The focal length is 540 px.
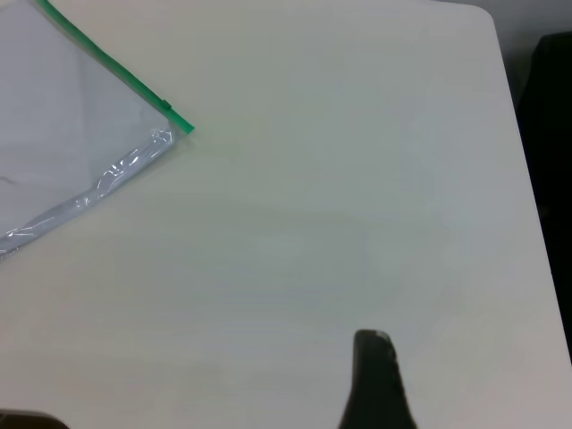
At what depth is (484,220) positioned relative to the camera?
1.796 feet

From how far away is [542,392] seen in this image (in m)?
0.465

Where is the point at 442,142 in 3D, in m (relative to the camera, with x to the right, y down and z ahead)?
(0.176, -0.083, 0.594)

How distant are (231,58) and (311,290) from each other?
0.304m

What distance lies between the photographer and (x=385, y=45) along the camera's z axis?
0.665 m

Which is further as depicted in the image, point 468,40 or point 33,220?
point 468,40

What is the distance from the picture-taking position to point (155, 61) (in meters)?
0.632

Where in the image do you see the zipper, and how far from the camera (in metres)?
(107,66), 0.622 metres

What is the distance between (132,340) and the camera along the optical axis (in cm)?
46.4

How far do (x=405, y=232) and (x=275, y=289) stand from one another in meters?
0.142

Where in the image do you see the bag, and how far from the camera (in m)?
(71, 134), 0.572 m

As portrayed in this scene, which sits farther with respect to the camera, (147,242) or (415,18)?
(415,18)

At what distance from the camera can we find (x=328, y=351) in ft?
1.540

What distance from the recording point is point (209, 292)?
0.491 metres

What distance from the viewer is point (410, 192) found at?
21.98 inches

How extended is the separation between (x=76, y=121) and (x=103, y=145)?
0.045m

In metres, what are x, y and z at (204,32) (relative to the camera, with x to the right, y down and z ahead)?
(-0.093, -0.225, 0.659)

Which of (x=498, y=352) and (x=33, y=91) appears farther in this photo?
(x=33, y=91)

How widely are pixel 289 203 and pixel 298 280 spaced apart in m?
0.084
